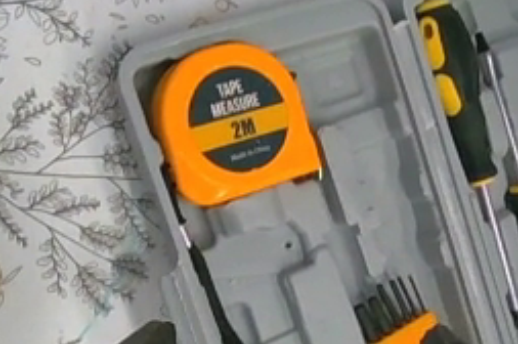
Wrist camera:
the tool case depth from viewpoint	13.0 in.
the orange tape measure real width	2.3 in.
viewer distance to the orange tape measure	11.9 in.
